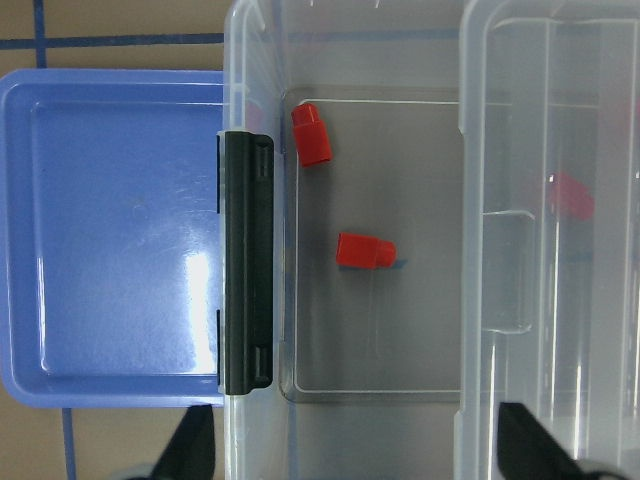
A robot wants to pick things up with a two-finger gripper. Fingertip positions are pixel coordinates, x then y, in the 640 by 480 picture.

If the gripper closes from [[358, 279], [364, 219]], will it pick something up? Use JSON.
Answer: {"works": true}

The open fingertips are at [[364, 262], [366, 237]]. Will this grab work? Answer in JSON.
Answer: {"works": false, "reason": "too_narrow"}

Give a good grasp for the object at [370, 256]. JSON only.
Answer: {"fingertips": [[362, 275], [368, 224]]}

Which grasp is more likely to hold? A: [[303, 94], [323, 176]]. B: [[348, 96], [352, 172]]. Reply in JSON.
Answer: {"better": "A", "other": "misses"}

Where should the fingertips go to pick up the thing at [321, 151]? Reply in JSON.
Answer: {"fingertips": [[284, 143], [335, 131]]}

